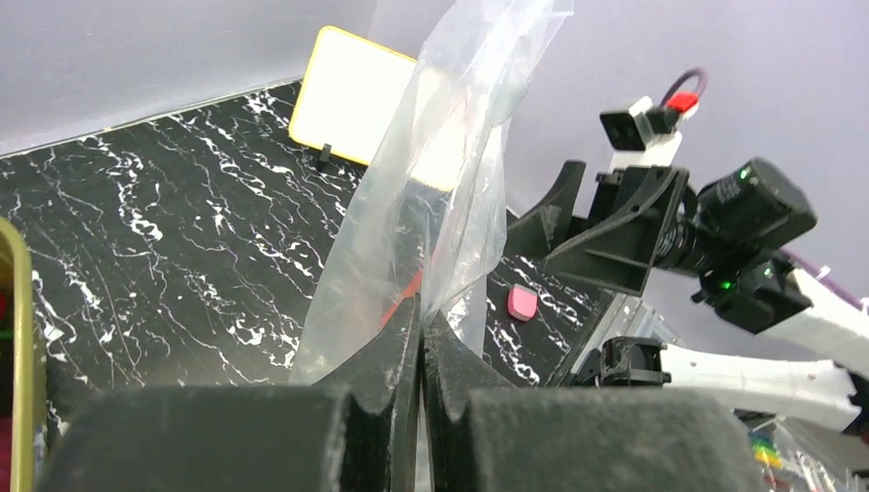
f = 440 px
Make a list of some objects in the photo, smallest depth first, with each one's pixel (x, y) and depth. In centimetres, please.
- yellow bin: [29, 390]; 28.4 cm
- pink eraser: [522, 301]; 70.9 cm
- white board yellow edge: [370, 78]; 76.0 cm

